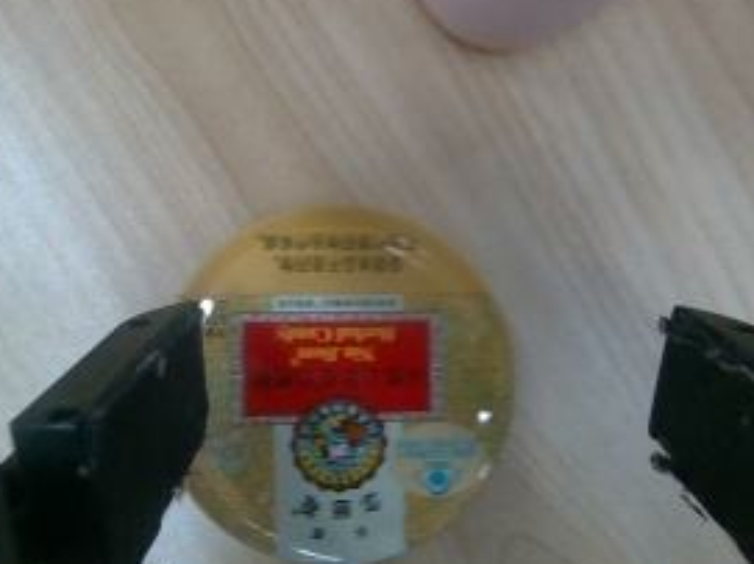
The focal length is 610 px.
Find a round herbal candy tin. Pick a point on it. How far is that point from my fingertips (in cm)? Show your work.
Where the fingertips would meet: at (416, 360), depth ≈ 11.2 cm
Round herbal candy tin: at (360, 368), depth ≈ 11.7 cm
Forward = object depth - fingertip depth = 11.7 - 11.2 = 0.5 cm
Right of the fingertips ≈ -1.0 cm
Down from the fingertips ≈ 0.2 cm
Distance = √(forward² + right² + down²) = √(0.5² + (-1.0)² + 0.2²) = 1.1 cm
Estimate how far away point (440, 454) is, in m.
0.118
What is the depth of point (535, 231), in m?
0.147
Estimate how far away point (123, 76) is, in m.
0.136
